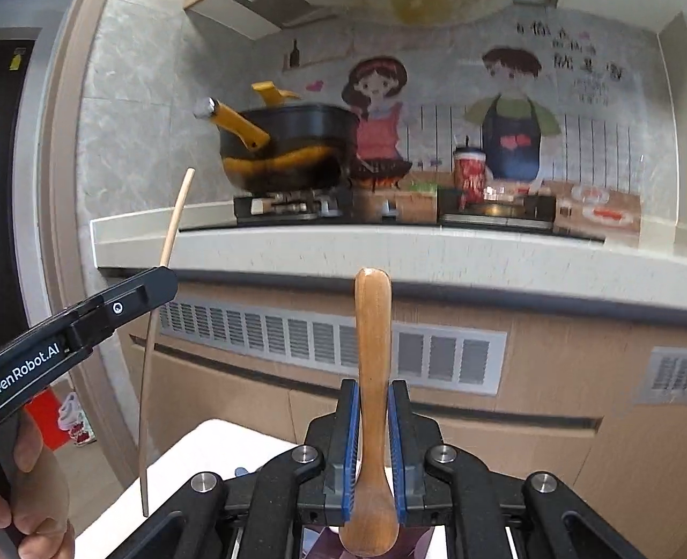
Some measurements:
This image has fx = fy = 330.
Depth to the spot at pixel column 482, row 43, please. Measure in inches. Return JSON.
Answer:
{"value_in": 27.3}
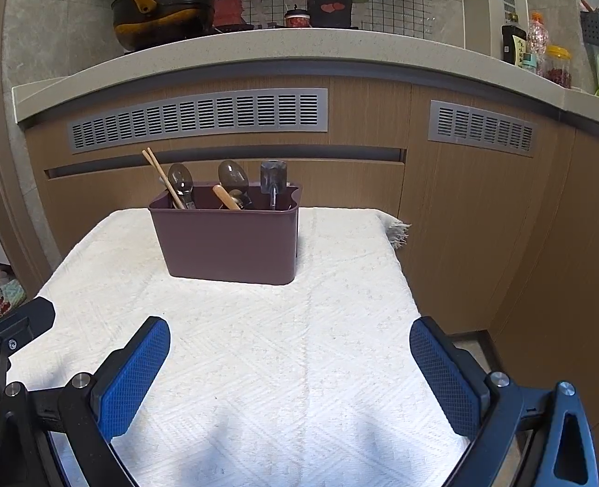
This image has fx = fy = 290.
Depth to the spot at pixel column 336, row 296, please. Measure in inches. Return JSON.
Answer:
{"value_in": 13.4}
